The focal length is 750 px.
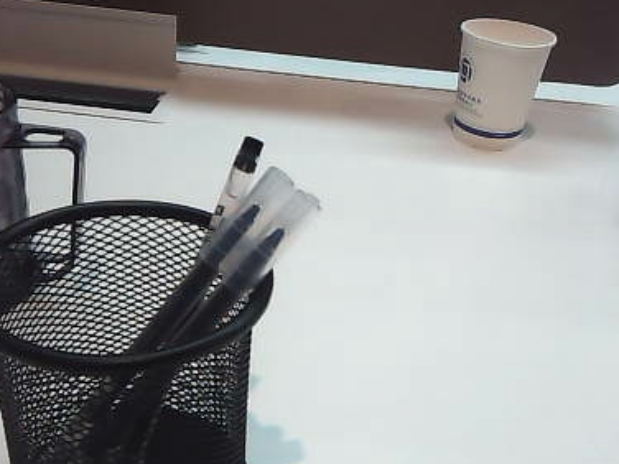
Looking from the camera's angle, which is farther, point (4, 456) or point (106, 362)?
point (4, 456)

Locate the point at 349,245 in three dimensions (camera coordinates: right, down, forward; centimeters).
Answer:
(2.4, 0.8, 45.0)

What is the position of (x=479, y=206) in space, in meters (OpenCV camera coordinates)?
(0.116, -0.017, 0.509)

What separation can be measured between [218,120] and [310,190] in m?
0.134

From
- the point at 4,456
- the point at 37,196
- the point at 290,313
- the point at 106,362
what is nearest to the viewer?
the point at 106,362

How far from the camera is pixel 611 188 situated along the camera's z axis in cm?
55.4

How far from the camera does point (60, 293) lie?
263 millimetres

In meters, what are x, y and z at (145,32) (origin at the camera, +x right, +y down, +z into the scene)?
(-0.142, -0.174, 0.667)

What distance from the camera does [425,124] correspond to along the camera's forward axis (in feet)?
2.092

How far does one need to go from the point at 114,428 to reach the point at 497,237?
320 millimetres

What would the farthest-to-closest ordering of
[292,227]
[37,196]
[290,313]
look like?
1. [37,196]
2. [290,313]
3. [292,227]

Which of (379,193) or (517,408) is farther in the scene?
(379,193)

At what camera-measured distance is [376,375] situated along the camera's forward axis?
1.131 ft

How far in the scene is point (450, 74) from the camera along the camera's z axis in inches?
28.01

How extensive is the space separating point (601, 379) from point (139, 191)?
11.80 inches

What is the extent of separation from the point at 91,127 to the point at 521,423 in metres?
0.392

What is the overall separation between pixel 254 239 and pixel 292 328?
0.155 m

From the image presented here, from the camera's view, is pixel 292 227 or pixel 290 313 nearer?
pixel 292 227

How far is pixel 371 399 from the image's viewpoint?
1.085ft

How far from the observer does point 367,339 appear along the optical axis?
36.9 cm

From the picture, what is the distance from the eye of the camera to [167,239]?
267 mm

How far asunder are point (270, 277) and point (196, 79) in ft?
1.613

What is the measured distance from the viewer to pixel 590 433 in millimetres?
321
